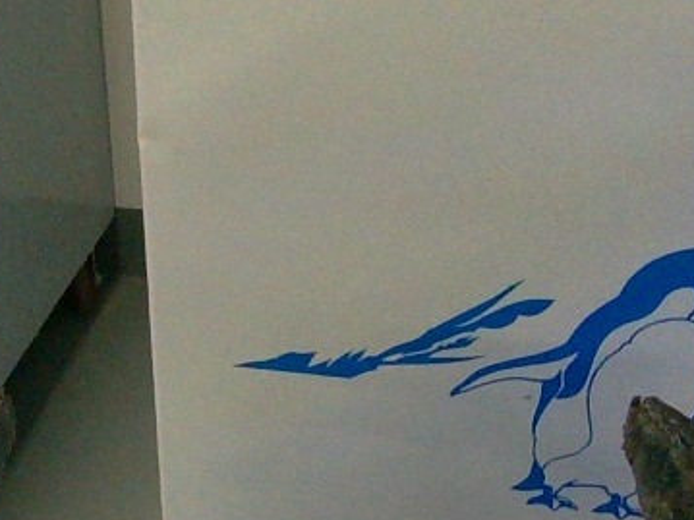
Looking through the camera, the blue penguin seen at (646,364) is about 299 millimeters away.
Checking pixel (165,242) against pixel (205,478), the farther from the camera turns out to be pixel (205,478).
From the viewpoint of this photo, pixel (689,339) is 292 millimeters away.
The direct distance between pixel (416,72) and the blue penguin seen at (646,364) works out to 143 millimeters.
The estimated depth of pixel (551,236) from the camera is 270 millimeters.
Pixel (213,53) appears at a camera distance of 240 millimeters.
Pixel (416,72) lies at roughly 241 millimeters from the camera.
